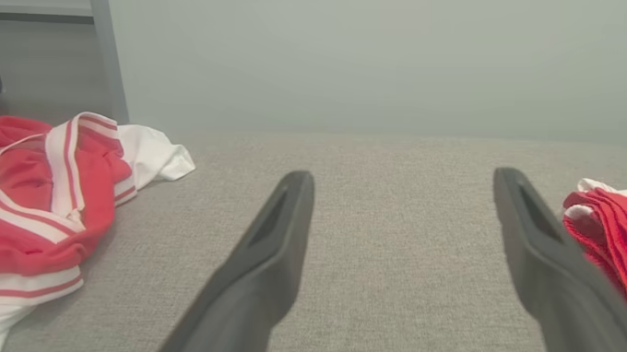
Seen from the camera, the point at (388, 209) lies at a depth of 0.357 meters.
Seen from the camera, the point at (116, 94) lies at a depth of 0.832 meters.
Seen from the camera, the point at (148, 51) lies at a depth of 0.791 meters.
